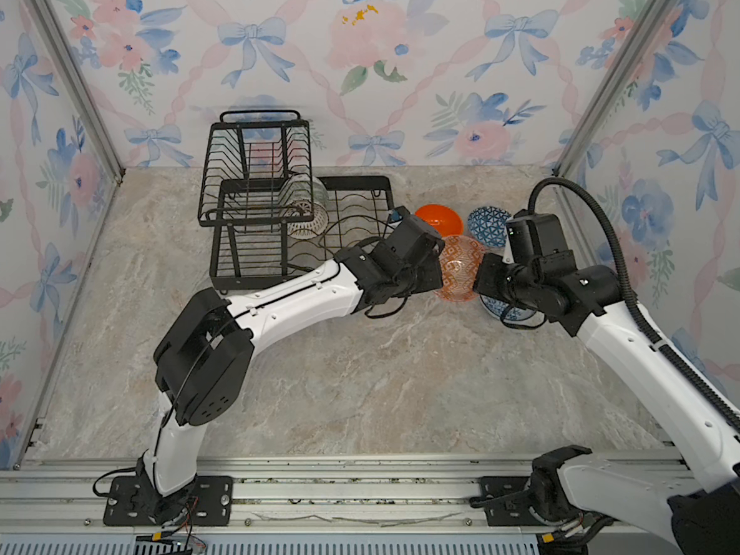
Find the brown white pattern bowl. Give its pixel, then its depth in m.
(307, 230), 1.085 m
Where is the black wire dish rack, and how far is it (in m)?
(274, 220), 0.813 m
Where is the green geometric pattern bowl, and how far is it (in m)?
(316, 190), 1.104 m
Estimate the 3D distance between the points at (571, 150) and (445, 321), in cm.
58.4
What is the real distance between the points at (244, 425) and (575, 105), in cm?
101.6
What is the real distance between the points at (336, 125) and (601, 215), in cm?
70.5
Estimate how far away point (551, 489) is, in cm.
66.3
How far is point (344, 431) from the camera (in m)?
0.827
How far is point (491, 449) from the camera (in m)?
0.811
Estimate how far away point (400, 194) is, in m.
1.179
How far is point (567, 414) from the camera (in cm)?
84.4
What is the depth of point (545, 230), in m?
0.596
